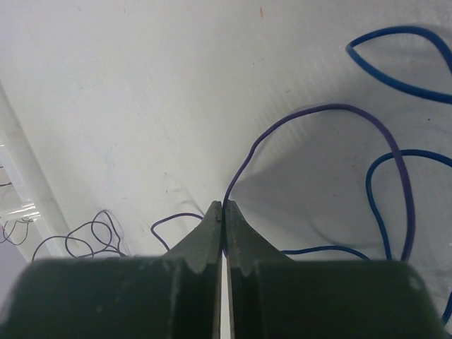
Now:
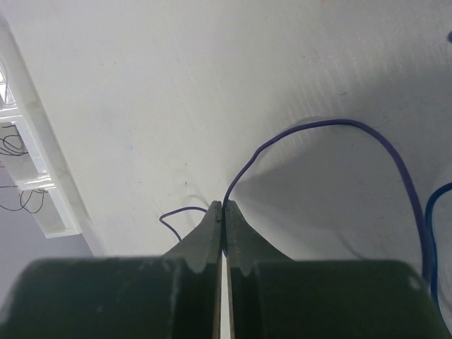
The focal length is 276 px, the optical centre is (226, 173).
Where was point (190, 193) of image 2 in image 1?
[171, 200]
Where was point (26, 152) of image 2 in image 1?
[9, 183]
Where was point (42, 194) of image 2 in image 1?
[26, 224]
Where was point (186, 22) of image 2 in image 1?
[154, 43]
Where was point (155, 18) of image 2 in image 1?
[127, 42]
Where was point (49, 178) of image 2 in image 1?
[34, 206]
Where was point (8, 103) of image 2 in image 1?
out of view
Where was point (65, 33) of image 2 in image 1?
[45, 62]
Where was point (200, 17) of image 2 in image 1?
[165, 38]
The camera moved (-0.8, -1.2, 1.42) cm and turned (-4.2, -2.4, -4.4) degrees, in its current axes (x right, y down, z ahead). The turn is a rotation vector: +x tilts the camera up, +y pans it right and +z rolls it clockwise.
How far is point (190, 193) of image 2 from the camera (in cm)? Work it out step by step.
Same point in image 1: (171, 200)
Lens distortion: small
With the camera's turn undone = (171, 200) rotated by (4.2, 2.4, 4.4) degrees = (182, 176)
Shift in y = 176 - 193 = -17 px
Pixels from centre = 176 - 173 = 3 px
Depth = (focal length × move down - pixels from centre × move ahead) / shift = (276 × (-1.2) - 3 × 1.42) / (-17) = (-331.2 - 4.26) / (-17) = -335.46 / (-17) = 19.7 cm
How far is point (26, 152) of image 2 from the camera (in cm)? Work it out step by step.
Same point in image 1: (9, 183)
Lens distortion: small
With the camera's turn undone = (9, 183) rotated by (4.2, 2.4, 4.4) degrees = (27, 147)
Shift in y = 147 - 152 = -5 px, too small to triangulate
Depth ≈ 54.6 cm
